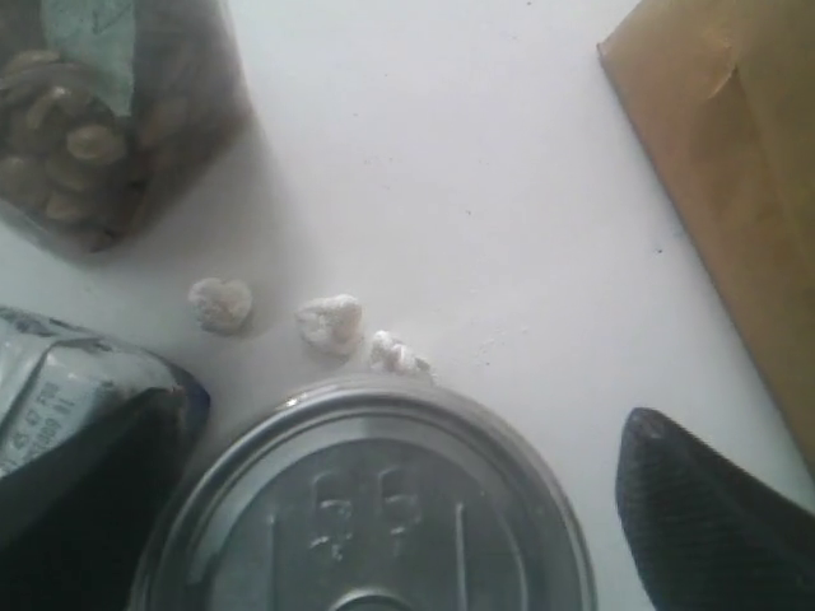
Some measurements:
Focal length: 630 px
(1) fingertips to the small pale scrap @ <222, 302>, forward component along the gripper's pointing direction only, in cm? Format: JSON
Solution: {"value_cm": 10.2}
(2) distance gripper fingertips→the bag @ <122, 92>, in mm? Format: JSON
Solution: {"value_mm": 142}
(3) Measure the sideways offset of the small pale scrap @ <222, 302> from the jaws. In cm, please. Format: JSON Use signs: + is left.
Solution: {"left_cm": 6.2}
